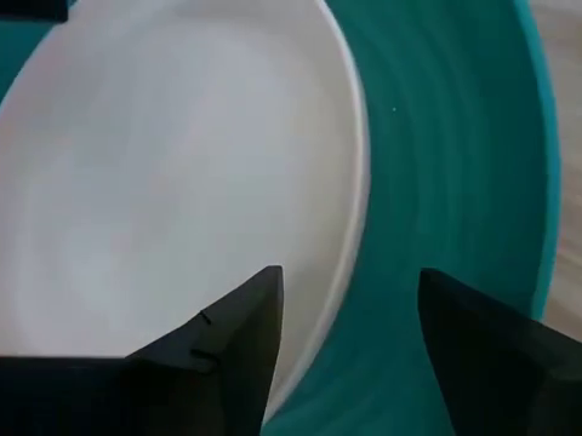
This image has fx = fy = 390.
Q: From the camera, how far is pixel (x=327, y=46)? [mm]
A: 136 millimetres.
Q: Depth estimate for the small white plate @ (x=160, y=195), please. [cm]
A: 16 centimetres.
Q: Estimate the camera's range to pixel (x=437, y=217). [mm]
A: 119 millimetres.
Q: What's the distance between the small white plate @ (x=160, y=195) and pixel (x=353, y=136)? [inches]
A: 3 inches.
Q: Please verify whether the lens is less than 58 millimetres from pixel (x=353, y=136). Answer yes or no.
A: No.
